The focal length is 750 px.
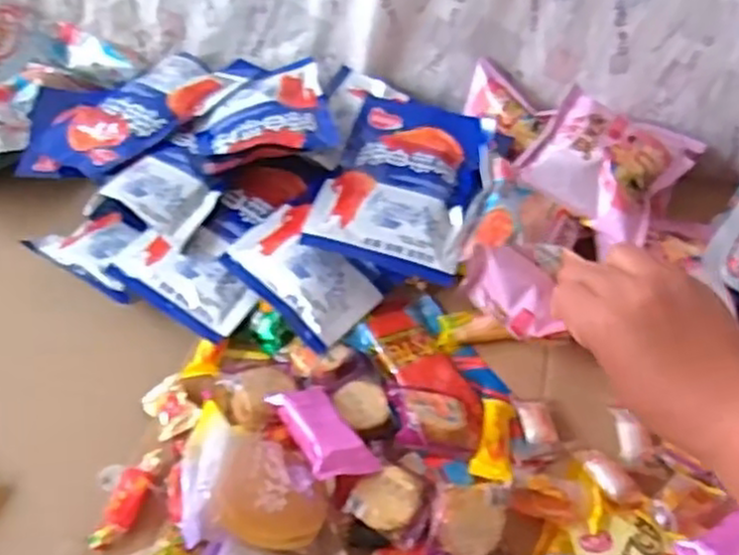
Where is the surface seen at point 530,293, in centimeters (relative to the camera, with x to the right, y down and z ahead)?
(10.4, 1.0, 48.5)

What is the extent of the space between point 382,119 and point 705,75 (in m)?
0.274

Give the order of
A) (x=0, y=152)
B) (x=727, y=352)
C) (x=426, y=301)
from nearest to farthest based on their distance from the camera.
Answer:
(x=727, y=352) < (x=426, y=301) < (x=0, y=152)

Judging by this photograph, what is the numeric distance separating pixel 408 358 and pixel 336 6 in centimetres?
33.5

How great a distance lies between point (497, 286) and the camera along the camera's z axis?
0.490 metres

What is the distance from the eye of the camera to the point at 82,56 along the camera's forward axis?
700 mm

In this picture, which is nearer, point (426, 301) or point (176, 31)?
point (426, 301)

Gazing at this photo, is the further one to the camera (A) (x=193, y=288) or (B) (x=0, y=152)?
(B) (x=0, y=152)

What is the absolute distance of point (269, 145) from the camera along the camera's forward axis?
594mm

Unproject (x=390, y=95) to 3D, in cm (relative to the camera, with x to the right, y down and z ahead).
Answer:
(1.9, -16.6, 67.9)

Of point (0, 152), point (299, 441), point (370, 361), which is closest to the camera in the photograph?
point (299, 441)

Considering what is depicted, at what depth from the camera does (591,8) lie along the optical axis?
23.78 inches

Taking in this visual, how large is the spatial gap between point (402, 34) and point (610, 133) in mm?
210

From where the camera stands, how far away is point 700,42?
0.594m

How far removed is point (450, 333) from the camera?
574 mm

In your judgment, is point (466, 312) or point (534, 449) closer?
point (534, 449)

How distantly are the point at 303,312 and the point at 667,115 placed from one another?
14.33 inches

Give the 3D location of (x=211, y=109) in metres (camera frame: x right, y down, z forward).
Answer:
(-0.137, -0.146, 0.652)

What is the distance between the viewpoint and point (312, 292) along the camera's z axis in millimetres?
560

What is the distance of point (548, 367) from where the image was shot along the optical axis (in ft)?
1.836

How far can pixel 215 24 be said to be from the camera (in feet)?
2.383

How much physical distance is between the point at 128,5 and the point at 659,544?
0.664 metres

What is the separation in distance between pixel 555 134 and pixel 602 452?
24.8cm
